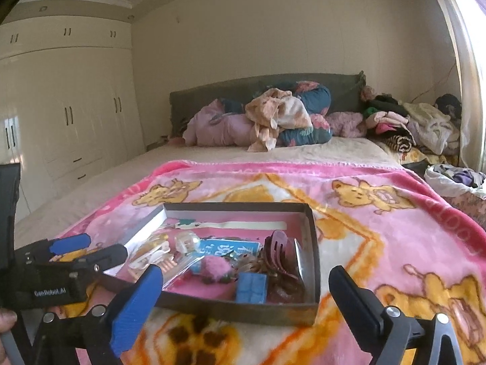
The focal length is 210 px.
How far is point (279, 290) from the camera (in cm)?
21.1
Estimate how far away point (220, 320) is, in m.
0.203
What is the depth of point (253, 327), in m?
0.192
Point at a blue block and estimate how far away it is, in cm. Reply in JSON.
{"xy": [252, 286], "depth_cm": 19.9}
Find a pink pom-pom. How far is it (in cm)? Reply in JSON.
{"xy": [214, 267], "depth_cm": 24.3}
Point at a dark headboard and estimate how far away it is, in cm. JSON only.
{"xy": [345, 87], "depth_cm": 155.4}
